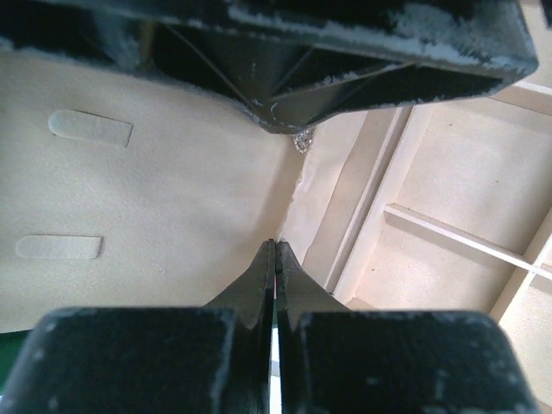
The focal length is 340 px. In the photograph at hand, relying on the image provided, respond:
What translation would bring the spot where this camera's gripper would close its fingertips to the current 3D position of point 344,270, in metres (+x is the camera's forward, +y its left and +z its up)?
(0.037, -0.039, -0.016)

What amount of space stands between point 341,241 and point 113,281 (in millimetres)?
113

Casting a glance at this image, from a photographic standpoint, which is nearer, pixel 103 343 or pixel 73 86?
pixel 103 343

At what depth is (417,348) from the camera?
0.030m

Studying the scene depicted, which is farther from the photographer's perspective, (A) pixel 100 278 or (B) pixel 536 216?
(B) pixel 536 216

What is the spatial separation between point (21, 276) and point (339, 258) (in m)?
0.139

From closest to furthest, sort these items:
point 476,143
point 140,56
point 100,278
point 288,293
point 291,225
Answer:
point 140,56 → point 288,293 → point 100,278 → point 291,225 → point 476,143

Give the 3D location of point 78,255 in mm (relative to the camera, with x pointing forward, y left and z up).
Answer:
(104, 64, -14)

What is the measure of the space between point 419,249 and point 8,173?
0.672ft

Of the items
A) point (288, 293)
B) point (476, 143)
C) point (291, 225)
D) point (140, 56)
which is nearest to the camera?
point (140, 56)

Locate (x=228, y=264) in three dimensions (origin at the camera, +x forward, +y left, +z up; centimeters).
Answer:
(14.7, 2.2, -2.4)

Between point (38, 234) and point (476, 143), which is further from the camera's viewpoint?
point (476, 143)

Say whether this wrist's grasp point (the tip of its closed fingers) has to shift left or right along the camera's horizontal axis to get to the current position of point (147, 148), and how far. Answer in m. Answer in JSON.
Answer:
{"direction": "left", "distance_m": 0.040}

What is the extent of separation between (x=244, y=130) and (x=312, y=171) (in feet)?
0.137

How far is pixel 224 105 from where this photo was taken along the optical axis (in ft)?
0.394

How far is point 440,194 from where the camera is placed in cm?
20.2

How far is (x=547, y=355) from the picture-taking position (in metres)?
0.178

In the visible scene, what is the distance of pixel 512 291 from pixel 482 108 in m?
0.106

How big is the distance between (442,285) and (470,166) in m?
0.074

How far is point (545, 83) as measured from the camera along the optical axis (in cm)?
17.3

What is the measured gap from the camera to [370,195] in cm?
17.8

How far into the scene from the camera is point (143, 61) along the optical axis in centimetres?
5.4

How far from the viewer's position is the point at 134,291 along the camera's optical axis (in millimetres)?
123

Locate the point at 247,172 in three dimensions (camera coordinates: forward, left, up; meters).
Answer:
(0.135, 0.013, 0.015)

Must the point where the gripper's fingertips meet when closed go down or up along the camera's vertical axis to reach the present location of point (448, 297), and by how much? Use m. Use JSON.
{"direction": "down", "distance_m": 0.036}

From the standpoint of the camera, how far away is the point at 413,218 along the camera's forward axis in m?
0.194

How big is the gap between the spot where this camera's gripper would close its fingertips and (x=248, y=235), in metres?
0.013
